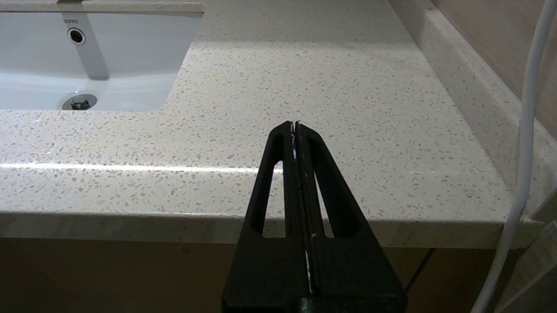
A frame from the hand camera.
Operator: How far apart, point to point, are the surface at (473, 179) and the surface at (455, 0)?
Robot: 218 millimeters or so.
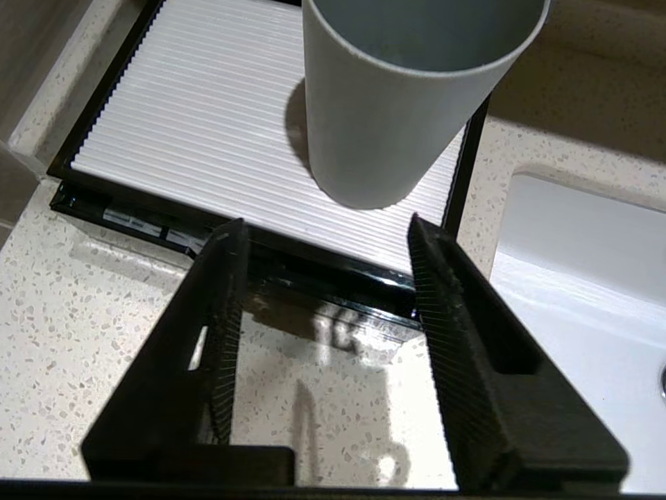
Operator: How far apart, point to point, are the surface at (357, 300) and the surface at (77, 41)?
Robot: 257 millimeters or so.
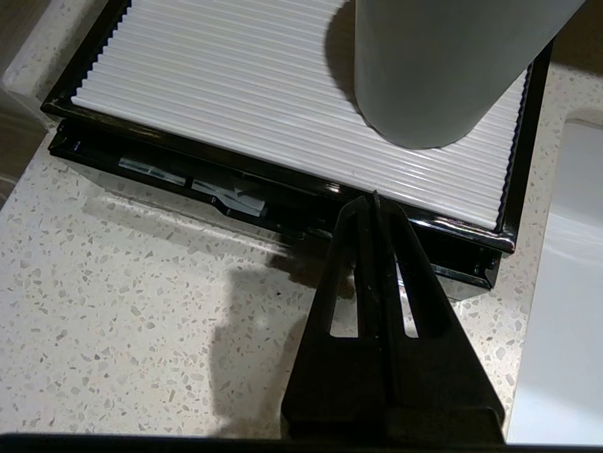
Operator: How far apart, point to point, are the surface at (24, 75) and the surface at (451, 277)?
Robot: 248 millimeters or so.
